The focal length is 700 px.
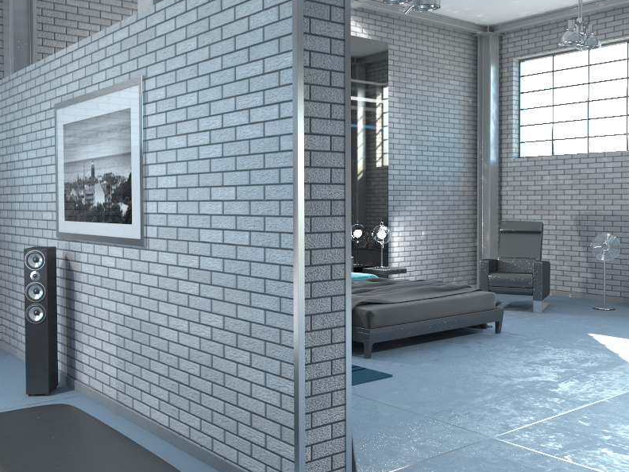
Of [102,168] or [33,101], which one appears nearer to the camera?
[102,168]

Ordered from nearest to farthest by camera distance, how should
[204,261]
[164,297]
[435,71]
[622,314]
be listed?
[204,261]
[164,297]
[622,314]
[435,71]

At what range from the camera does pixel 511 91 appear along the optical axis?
10.7 m

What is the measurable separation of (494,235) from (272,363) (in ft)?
26.7

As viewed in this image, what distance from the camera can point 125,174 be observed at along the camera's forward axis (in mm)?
4323

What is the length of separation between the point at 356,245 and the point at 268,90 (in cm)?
614

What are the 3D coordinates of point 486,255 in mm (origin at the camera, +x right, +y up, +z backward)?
(2632, -296, -10902)

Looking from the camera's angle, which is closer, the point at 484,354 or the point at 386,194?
the point at 484,354

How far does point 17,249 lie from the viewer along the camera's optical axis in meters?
6.10

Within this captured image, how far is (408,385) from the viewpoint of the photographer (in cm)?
527

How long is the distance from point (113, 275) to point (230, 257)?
1.41 m

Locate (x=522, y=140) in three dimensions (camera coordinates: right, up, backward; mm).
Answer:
(3169, 1458, -10810)

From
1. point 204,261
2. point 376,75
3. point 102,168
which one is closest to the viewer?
point 204,261

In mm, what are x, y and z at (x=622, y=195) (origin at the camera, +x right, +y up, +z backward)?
(4068, 543, -9460)

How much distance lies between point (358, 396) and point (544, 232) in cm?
631

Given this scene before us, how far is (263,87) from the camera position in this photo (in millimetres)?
3198

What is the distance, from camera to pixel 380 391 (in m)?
5.11

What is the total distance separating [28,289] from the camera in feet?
16.0

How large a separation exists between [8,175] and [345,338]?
4.31 m

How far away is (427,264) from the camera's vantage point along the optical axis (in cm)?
1033

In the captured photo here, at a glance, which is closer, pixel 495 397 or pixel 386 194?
pixel 495 397

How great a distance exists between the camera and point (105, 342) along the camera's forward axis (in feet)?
15.3

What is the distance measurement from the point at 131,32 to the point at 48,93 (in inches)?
58.9
